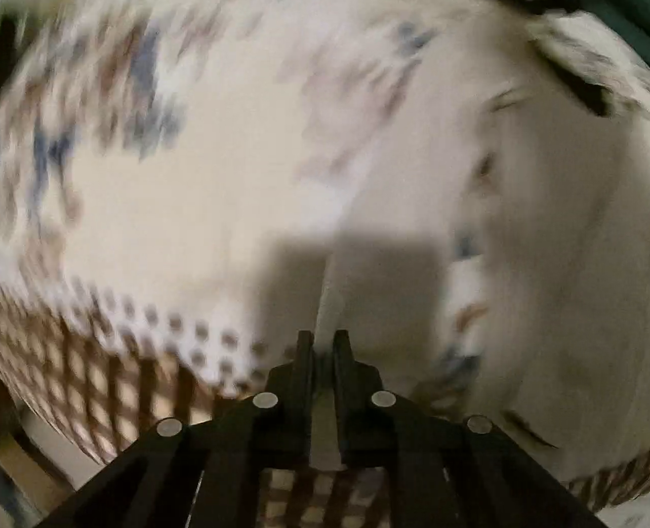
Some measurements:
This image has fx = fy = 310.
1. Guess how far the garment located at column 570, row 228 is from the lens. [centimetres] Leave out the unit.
17.4
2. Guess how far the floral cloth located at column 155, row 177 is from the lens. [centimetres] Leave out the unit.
20.4
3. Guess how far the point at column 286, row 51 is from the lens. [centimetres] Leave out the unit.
21.5
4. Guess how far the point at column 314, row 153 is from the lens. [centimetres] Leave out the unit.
20.2
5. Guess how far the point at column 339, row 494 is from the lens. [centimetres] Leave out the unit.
16.4
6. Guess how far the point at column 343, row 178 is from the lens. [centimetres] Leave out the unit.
19.6
